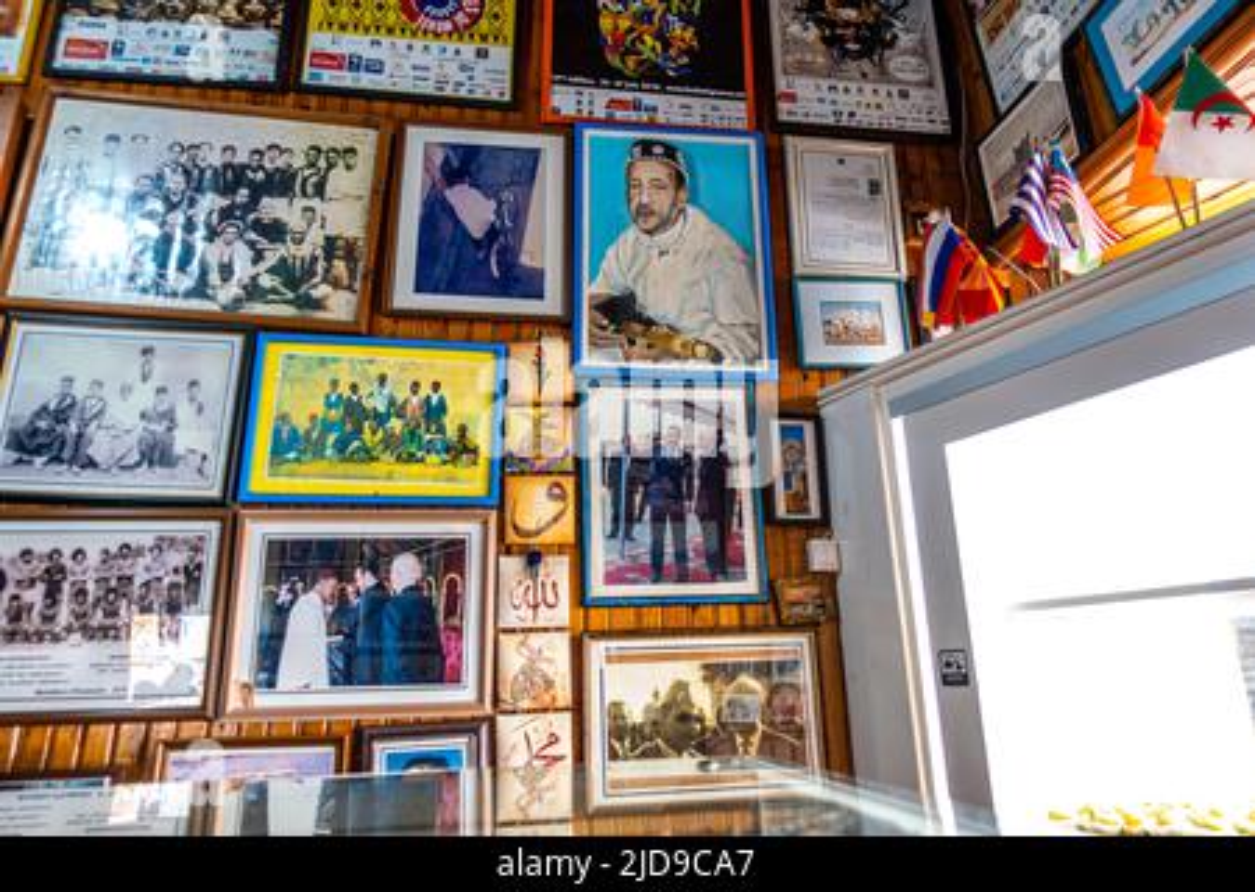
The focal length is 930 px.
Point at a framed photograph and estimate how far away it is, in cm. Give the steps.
Position in the image: (361, 614)
Endpoints: (232, 625), (492, 600)
Apparent size = sqrt((492 - 232)**2 + (625 - 600)**2) = 261 px
Real size ~ 47.7 cm
Depth = focal length * real size / apparent size = 930 * 47.7 / 261 = 170.0 cm
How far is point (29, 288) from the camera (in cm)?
177.5
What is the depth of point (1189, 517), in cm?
139.9
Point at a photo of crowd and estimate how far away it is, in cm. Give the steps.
Position in the image: (199, 213)
Endpoints: (29, 204), (366, 218)
Apparent size = sqrt((366 - 29)**2 + (218 - 204)**2) = 337 px
Real size ~ 68.1 cm
Depth = focal length * real size / apparent size = 930 * 68.1 / 337 = 187.9 cm
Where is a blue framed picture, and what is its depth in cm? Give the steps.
Position in the image: (375, 422)
Endpoints: (249, 422), (500, 419)
Apparent size = sqrt((500 - 249)**2 + (422 - 419)**2) = 251 px
Real size ~ 48.7 cm
Depth = focal length * real size / apparent size = 930 * 48.7 / 251 = 180.4 cm
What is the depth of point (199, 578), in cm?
167.6
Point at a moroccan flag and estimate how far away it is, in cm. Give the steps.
Position in the image: (1144, 163)
Endpoints: (1142, 93), (1155, 204)
Apparent size = sqrt((1155 - 1142)**2 + (204 - 93)**2) = 112 px
Real size ~ 18.7 cm
Depth = focal length * real size / apparent size = 930 * 18.7 / 112 = 155.3 cm
